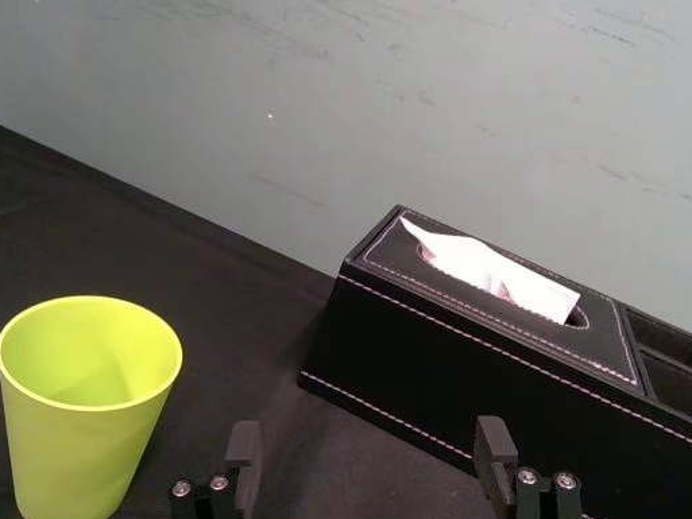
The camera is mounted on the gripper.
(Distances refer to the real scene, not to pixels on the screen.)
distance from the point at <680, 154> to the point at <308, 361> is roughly 49.9 centimeters
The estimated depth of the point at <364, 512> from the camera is 27.0 centimeters.
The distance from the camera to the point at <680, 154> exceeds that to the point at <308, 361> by 25.7 centimeters.
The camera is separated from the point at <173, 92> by 74.8 centimeters.
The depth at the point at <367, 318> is 30.3 centimeters.
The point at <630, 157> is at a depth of 60.0 centimeters.
